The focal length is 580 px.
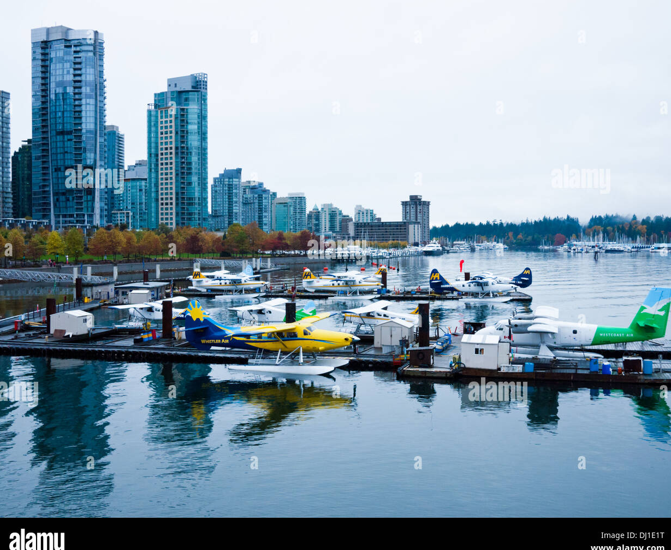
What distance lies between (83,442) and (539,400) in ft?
76.0

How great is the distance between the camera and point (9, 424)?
28695mm

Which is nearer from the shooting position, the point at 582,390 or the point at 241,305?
the point at 582,390

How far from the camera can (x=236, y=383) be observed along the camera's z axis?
37.3 m

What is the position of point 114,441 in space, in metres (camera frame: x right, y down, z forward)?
(-10.03, 7.53, 26.46)

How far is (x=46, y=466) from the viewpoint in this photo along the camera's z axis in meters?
23.5

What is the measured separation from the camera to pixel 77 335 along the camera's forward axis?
1905 inches

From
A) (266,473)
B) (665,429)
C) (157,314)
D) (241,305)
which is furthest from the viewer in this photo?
(241,305)

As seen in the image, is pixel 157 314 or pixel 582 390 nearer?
pixel 582 390

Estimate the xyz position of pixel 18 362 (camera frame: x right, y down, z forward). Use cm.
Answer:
(-2308, 641, 4254)

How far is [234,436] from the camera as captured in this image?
89.2 ft

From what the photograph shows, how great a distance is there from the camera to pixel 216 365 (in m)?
42.4

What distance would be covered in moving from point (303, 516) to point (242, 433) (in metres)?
8.54

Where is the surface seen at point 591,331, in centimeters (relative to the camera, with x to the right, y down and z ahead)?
(1652, 364, 3764)

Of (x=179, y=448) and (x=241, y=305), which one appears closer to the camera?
(x=179, y=448)

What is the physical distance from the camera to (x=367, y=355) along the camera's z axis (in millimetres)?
40609

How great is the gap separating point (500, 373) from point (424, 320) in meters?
8.40

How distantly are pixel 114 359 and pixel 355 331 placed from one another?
19.1 m

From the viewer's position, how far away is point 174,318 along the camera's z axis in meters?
64.4

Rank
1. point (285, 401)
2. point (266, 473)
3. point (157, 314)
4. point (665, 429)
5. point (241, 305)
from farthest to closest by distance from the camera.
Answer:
1. point (241, 305)
2. point (157, 314)
3. point (285, 401)
4. point (665, 429)
5. point (266, 473)

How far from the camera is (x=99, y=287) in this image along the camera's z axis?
262 ft
